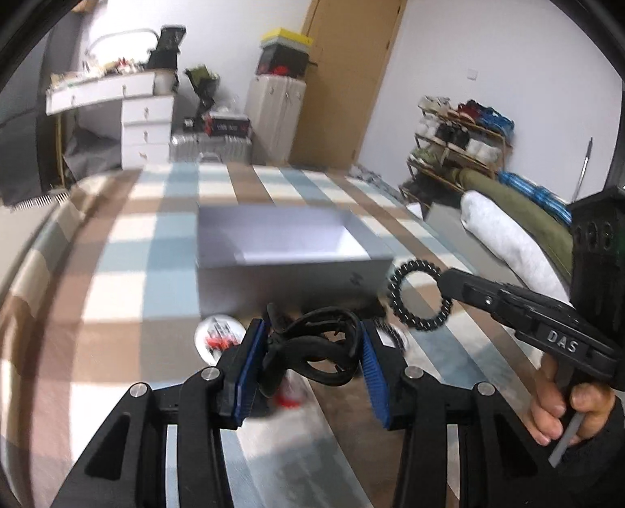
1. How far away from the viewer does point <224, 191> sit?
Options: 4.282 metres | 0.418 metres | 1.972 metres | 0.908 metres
0.418 metres
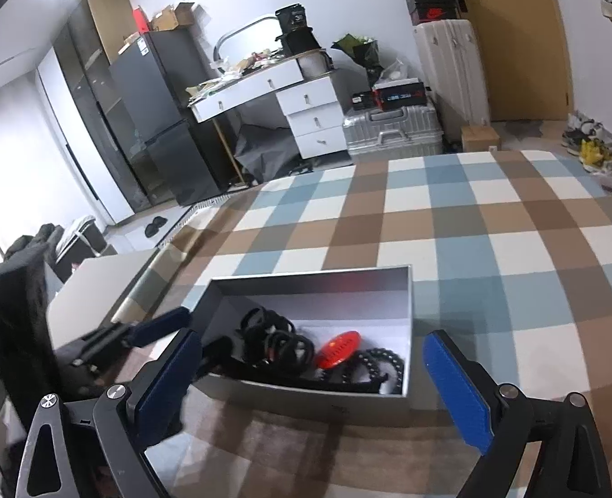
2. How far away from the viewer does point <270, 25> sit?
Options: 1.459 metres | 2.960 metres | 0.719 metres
1.459 metres
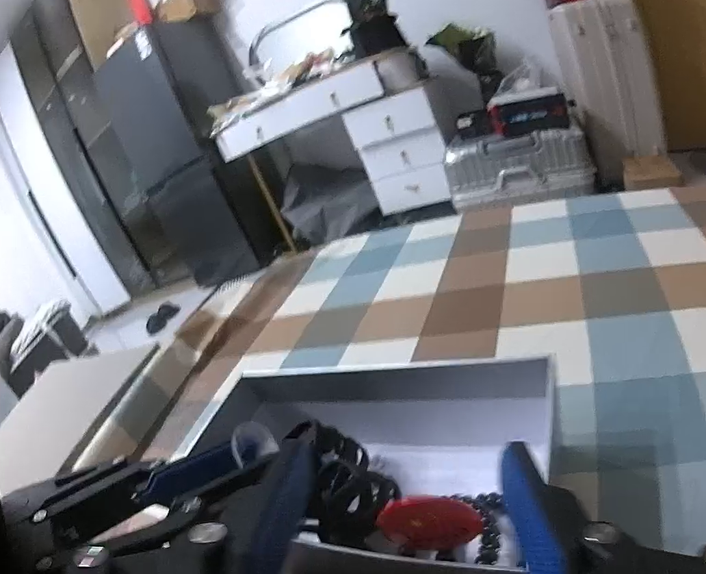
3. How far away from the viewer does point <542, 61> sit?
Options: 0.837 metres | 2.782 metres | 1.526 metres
1.526 metres
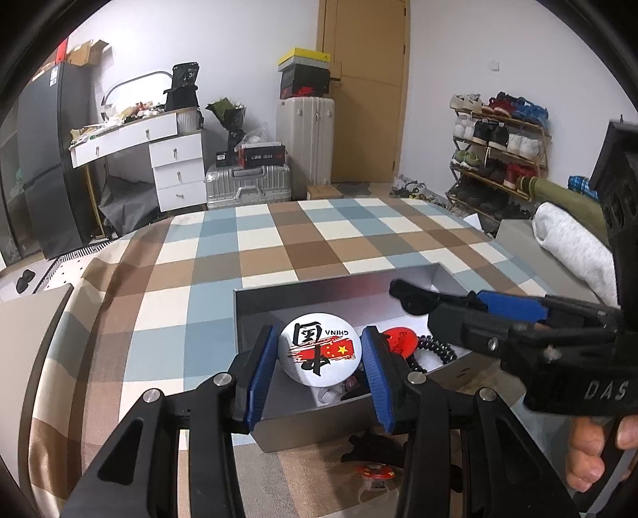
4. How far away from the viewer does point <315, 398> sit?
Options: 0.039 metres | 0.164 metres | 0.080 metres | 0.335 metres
0.164 metres
